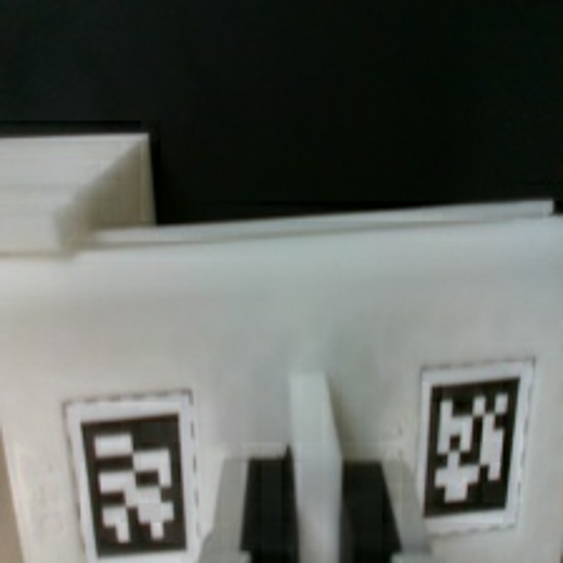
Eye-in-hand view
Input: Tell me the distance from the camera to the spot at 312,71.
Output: About 127 mm
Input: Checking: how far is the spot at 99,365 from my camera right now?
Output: About 102 mm
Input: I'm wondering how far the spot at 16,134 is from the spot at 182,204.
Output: About 54 mm
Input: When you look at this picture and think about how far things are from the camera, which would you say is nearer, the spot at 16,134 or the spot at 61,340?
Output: The spot at 61,340
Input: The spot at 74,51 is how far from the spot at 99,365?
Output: About 59 mm
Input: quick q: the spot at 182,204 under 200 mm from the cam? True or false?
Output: True
